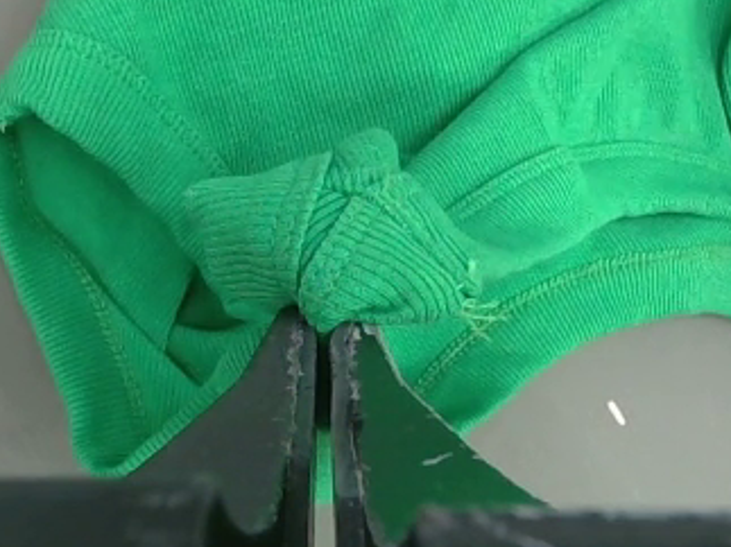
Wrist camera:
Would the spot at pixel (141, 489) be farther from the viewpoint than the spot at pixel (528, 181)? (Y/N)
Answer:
N
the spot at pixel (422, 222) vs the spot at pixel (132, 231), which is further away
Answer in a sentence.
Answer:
The spot at pixel (132, 231) is the more distant one.
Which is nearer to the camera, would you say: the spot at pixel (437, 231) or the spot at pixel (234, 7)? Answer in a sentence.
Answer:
The spot at pixel (437, 231) sits closer.
